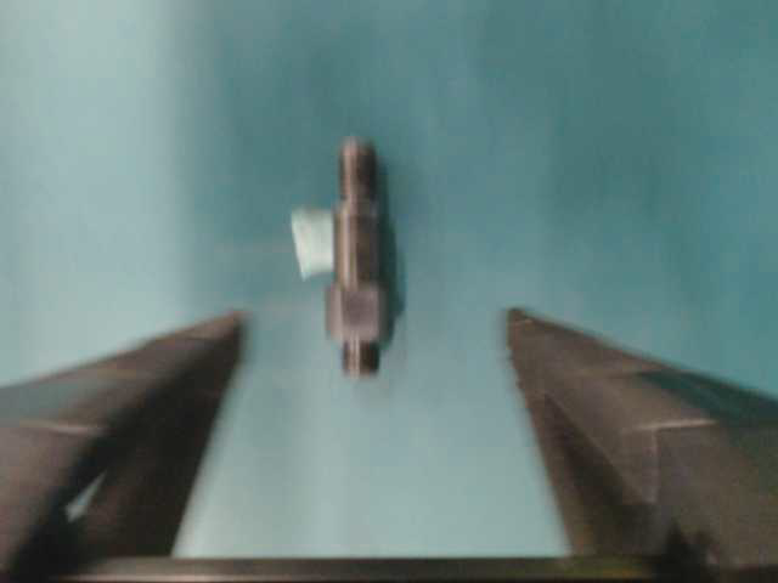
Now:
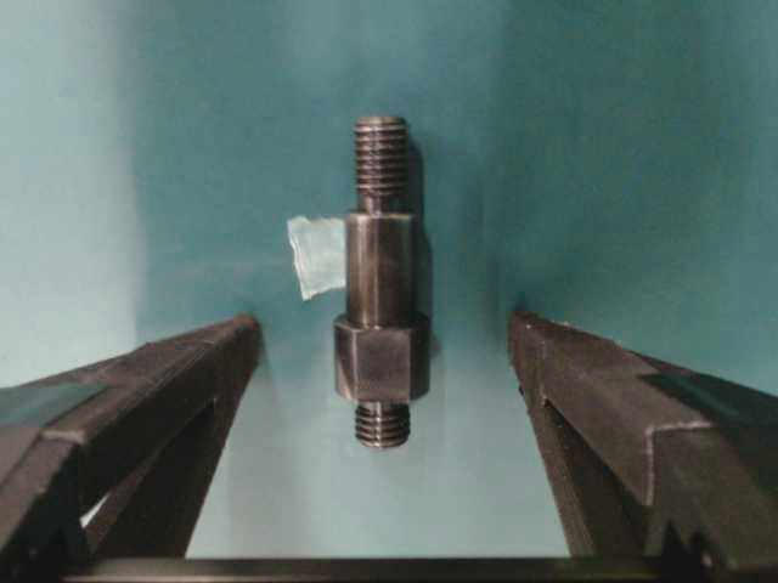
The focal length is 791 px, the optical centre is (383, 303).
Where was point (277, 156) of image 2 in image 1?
[283, 165]
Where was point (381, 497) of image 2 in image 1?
[360, 424]
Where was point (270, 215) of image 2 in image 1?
[277, 208]
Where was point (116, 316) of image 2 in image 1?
[164, 284]
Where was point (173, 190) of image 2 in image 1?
[208, 190]
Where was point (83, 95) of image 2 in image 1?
[146, 124]
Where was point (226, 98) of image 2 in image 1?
[247, 126]
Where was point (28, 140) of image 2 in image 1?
[106, 155]
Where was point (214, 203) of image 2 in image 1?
[237, 200]
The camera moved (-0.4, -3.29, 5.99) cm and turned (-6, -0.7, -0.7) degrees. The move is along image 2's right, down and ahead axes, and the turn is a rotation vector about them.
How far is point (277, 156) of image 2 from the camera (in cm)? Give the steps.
In image 1: (283, 165)
Lens distortion: small
With the camera's turn undone = (283, 165) rotated by (6, 0.7, 0.7) degrees = (293, 77)
Parallax in y = 77 - 156 = -79 px
Pixels from centre = 77 - 303 = -226 px
Depth = (focal length * move down - pixels from centre * move ahead) / parallax = (791 * (-3.29) - (-226) * 5.99) / (-79) = (-2602.39 - (-1353.74)) / (-79) = -1248.65 / (-79) = 15.8 cm
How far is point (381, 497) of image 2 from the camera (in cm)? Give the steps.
In image 1: (360, 424)
Lens distortion: small
With the camera's turn undone = (360, 424) rotated by (6, 0.7, 0.7) degrees = (369, 340)
Parallax in y = 340 - 497 = -157 px
Pixels from centre = 340 - 303 = 37 px
Depth = (focal length * move down - pixels from centre * move ahead) / parallax = (791 * (-3.29) - 37 * 5.99) / (-157) = (-2602.39 - 221.63) / (-157) = -2824.02 / (-157) = 18.0 cm
